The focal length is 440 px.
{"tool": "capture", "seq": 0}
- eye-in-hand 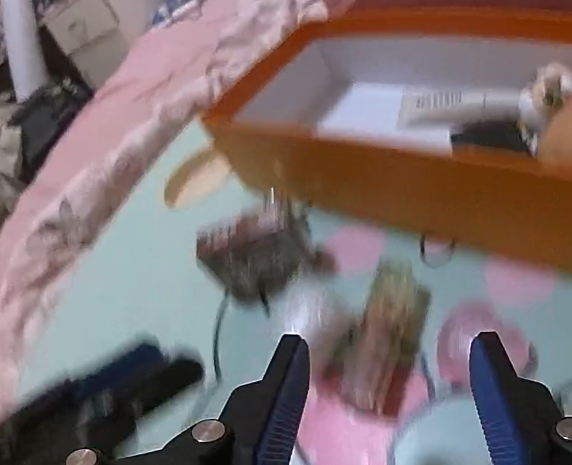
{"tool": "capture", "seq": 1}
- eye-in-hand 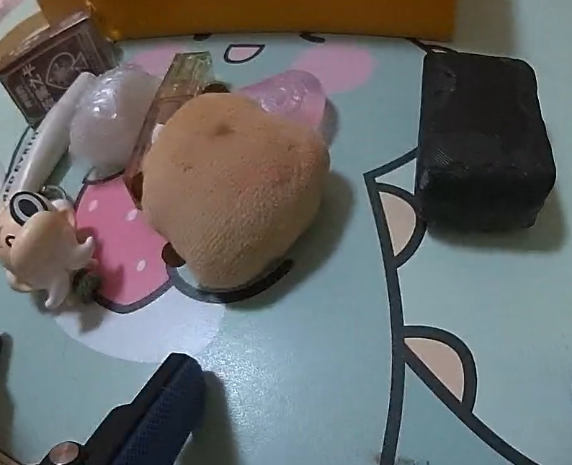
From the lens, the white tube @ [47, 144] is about 0.171 m away.
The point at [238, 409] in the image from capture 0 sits 0.090 m from the camera.
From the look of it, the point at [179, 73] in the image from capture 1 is 0.168 m from the camera.
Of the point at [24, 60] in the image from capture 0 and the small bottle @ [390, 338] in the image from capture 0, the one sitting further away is the point at [24, 60] in the image from capture 0.
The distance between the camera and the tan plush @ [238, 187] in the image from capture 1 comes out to 0.114 m.
